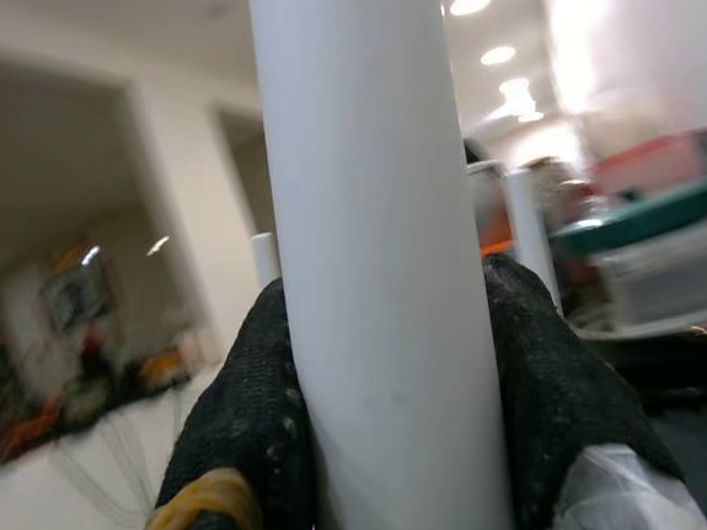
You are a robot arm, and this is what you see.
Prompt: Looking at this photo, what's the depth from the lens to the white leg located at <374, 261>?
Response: 6.0 centimetres

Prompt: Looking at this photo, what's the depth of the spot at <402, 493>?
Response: 6.2 centimetres

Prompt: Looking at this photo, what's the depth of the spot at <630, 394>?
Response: 6.1 centimetres

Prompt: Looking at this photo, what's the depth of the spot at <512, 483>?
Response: 6.6 centimetres

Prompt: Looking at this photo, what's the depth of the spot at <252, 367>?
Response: 6.7 centimetres

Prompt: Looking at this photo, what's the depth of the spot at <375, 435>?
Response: 6.2 centimetres

